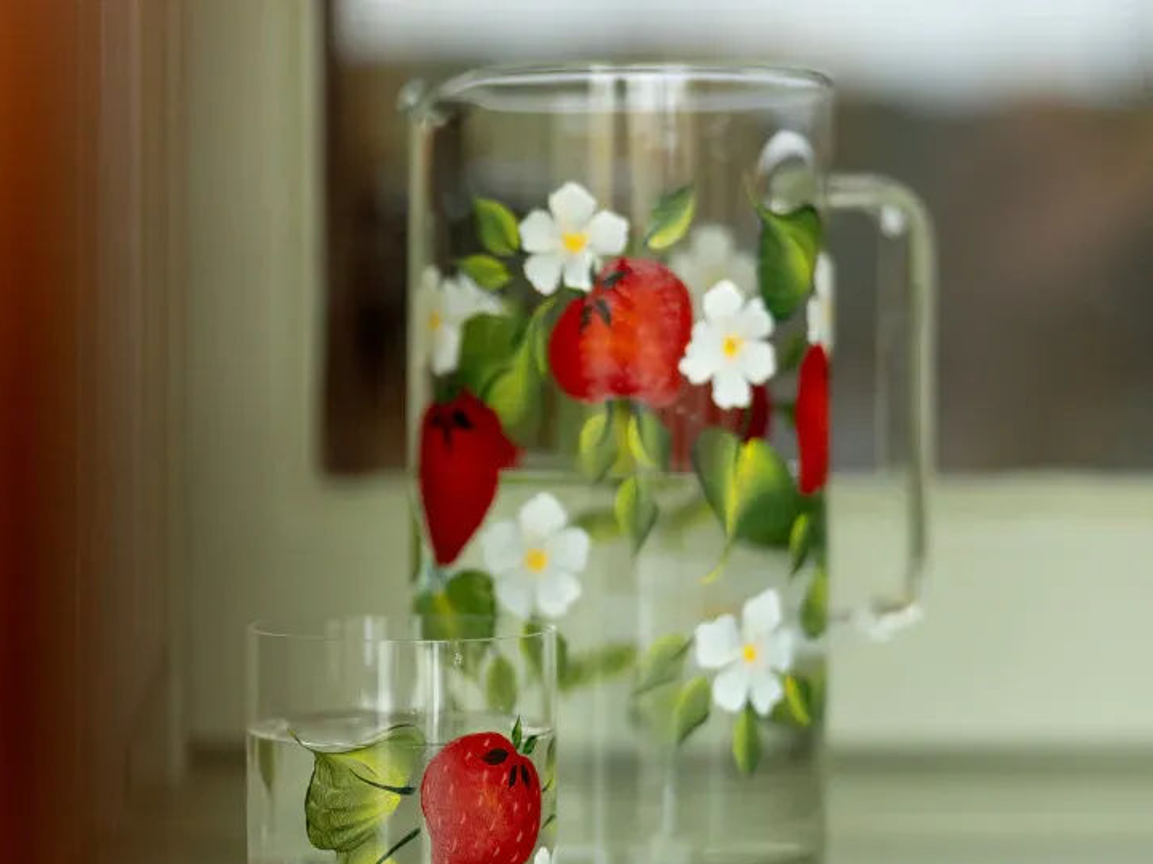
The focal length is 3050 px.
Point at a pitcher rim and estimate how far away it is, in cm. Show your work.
Location: (617, 69)
Endpoints: (420, 85), (822, 72)
Size in pixels = √((822 - 420)² + (85 - 72)²) = 402 px
Real size ≈ 9.8 cm
Distance = focal length · real size / size in pixels = 3050 · 9.8 / 402 = 74.4 cm
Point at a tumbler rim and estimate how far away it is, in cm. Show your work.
Location: (396, 635)
Endpoints: (246, 632), (555, 632)
Size in pixels = 555 - 246 = 309 px
Real size ≈ 7.3 cm
Distance = focal length · real size / size in pixels = 3050 · 7.3 / 309 = 72.1 cm
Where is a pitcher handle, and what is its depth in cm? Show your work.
Location: (916, 377)
Endpoints: (897, 182), (909, 622)
Size in pixels = √((909 - 897)² + (622 - 182)²) = 440 px
Real size ≈ 11.9 cm
Distance = focal length · real size / size in pixels = 3050 · 11.9 / 440 = 82.5 cm
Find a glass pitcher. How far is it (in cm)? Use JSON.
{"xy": [651, 455], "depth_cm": 73.4}
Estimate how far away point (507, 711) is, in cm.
70.4
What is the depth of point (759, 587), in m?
0.747
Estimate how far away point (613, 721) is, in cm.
73.8
